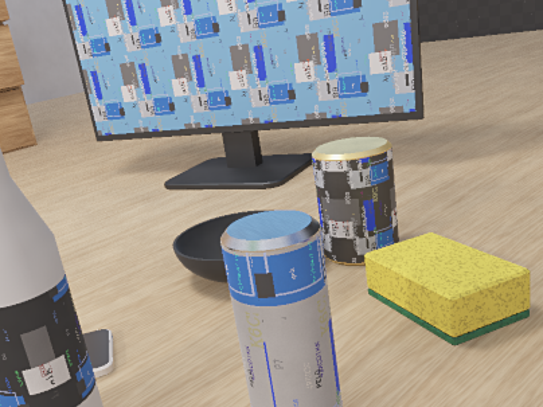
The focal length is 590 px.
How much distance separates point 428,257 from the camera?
1.564 feet

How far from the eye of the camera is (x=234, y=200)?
846mm

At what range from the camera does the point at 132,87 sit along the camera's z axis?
102.5cm

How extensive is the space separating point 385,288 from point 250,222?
0.201 metres

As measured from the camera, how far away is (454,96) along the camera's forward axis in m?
1.379

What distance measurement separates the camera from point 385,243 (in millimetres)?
565

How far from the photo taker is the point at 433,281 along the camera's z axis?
435mm

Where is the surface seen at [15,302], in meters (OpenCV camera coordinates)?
(-0.138, 0.054, 0.306)

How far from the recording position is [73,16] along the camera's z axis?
1.032 meters

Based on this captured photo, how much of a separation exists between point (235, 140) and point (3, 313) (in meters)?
0.699

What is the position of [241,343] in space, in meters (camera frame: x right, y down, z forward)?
(-0.017, 0.077, 0.322)

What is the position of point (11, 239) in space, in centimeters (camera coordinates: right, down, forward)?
(-13.8, 1.9, 30.4)

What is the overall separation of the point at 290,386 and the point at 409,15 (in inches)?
23.99

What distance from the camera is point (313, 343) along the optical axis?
309mm

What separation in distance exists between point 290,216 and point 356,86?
569 millimetres

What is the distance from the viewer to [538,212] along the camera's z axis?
25.12 inches
